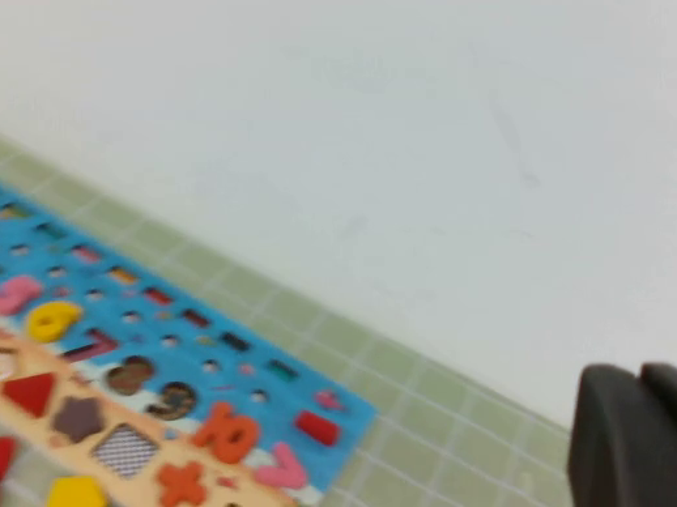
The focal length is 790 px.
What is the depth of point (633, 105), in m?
0.532
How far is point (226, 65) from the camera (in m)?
0.659
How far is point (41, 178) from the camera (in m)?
0.746
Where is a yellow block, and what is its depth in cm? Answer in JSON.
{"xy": [50, 320], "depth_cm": 60.3}
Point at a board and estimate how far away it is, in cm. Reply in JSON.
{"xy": [154, 396], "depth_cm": 57.3}
